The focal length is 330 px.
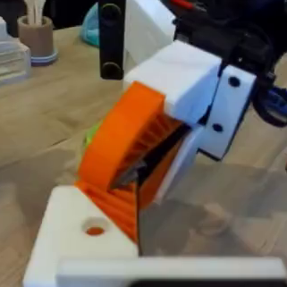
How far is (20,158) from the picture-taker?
39.4 cm

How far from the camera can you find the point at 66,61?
61.9 centimetres

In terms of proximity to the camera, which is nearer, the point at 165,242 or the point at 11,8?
the point at 165,242

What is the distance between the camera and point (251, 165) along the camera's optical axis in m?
0.47

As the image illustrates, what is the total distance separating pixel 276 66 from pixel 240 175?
0.47m

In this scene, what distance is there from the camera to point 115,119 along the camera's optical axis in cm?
15.6

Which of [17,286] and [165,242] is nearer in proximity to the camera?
[17,286]

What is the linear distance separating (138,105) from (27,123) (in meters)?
0.33

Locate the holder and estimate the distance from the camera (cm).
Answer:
(37, 39), 56.0 cm

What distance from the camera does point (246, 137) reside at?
1.733 ft

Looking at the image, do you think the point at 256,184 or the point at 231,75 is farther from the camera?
the point at 256,184

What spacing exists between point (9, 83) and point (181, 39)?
391 mm

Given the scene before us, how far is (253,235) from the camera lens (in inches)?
14.51

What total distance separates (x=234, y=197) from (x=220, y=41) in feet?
0.86

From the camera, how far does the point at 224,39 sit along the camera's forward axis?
0.639 feet

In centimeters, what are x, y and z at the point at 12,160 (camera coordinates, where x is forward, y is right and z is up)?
(38.9, -15.7, -2.1)

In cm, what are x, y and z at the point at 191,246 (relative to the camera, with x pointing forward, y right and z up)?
(34.2, 5.1, -10.8)

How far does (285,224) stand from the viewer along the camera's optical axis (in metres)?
0.39
